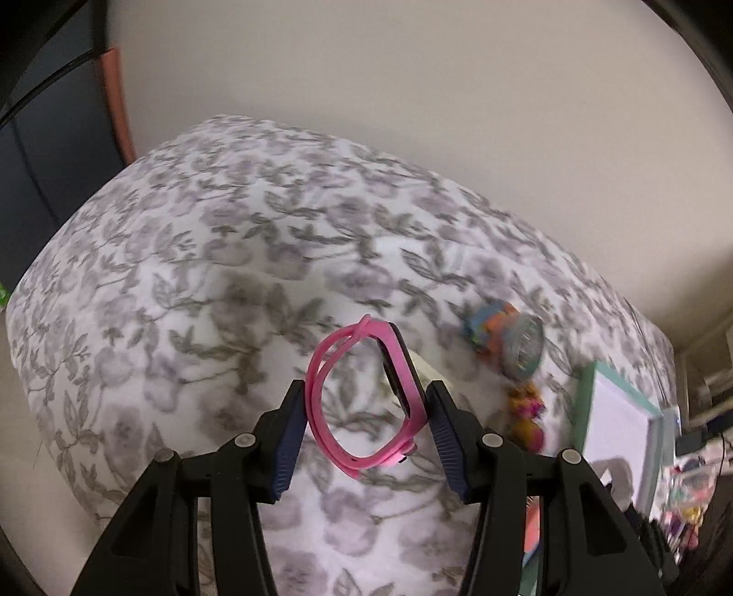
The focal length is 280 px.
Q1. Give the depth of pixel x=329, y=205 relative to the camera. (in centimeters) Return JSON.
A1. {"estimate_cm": 35.8}

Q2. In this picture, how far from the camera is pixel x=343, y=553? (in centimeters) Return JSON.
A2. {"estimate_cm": 16.9}

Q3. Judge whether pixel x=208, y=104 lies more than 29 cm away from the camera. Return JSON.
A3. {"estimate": true}

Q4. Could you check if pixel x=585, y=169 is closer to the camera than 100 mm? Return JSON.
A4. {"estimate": false}

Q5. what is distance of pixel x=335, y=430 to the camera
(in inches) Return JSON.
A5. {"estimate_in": 8.8}

